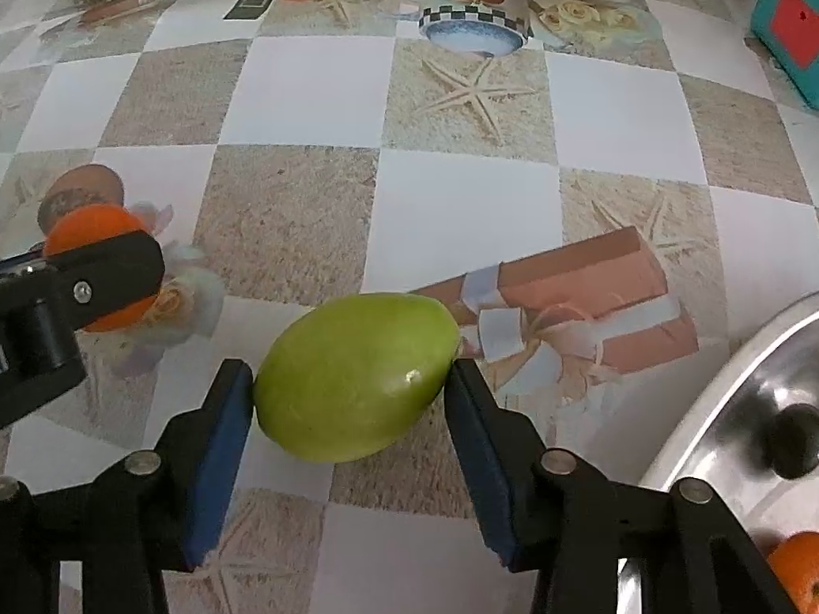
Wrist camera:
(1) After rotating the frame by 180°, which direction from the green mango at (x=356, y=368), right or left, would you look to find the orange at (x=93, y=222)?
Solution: right
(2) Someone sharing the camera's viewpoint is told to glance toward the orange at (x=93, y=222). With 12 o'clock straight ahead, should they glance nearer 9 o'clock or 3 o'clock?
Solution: 9 o'clock
